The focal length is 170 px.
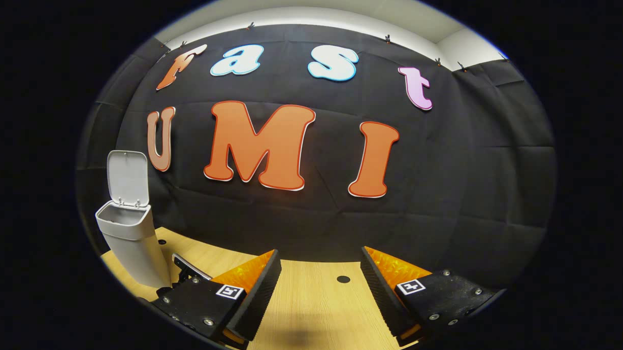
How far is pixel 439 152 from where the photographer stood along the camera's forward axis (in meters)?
0.551

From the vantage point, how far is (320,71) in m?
0.485

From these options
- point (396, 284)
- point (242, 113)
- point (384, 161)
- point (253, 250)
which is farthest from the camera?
point (253, 250)

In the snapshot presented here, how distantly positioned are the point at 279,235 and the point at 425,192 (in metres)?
0.632

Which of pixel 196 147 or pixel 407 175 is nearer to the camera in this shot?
pixel 196 147

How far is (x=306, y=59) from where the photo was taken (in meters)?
0.478

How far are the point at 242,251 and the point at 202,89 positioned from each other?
0.798m

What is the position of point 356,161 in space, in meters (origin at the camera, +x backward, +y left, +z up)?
(-0.526, -0.149, 0.053)

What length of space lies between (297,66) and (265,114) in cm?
25.6

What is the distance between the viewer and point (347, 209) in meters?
0.554

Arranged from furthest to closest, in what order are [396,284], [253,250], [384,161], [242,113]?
[253,250], [384,161], [242,113], [396,284]

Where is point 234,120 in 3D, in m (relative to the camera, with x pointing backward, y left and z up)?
(-0.473, 0.256, 0.206)

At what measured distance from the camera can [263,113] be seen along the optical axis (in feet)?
1.573

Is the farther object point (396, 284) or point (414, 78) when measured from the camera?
point (414, 78)

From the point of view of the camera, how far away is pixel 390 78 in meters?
0.504

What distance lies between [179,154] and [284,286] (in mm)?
685

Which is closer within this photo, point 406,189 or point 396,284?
point 396,284

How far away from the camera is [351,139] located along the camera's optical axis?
0.514m

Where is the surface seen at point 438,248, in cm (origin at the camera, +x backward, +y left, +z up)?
(-62.1, -72.9, -47.5)

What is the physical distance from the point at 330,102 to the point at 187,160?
577 millimetres

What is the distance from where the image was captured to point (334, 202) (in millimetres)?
544

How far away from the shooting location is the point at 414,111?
52.5cm

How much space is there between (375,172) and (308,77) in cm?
45.0
